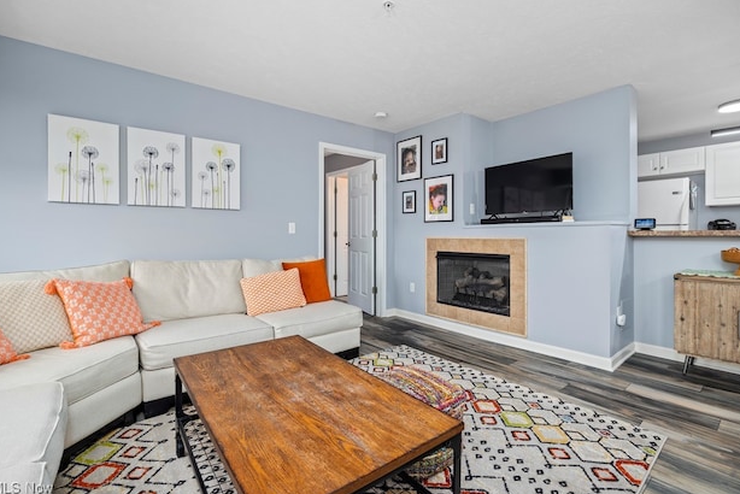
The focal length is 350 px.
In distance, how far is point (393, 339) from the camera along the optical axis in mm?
3734

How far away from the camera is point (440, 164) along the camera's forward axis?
4180mm

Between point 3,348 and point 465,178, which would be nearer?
point 3,348

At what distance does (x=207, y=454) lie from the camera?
176cm

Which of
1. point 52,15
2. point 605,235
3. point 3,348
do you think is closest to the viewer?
point 3,348

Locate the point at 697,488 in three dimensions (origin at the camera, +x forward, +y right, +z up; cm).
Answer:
(152, 142, -104)

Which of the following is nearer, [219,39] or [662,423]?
[662,423]

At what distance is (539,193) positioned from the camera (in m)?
3.54

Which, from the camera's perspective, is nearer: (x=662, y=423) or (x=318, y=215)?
(x=662, y=423)

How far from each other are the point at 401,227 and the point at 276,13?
2.93 meters

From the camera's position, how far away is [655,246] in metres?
3.20

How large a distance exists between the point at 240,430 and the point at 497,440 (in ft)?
4.61

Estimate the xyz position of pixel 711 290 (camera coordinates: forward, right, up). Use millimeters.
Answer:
(2634, 2575, -331)

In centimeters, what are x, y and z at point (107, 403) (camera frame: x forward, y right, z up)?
(189, -140, -83)

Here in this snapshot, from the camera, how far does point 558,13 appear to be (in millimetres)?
2160

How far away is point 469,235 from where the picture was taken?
154 inches

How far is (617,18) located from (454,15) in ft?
3.40

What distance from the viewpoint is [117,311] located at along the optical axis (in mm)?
2238

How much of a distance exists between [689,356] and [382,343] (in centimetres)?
253

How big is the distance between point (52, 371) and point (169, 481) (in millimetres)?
764

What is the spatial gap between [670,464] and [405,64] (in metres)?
2.98

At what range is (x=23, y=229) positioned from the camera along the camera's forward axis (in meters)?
2.47

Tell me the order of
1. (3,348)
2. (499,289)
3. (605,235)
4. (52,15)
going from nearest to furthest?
(3,348) < (52,15) < (605,235) < (499,289)
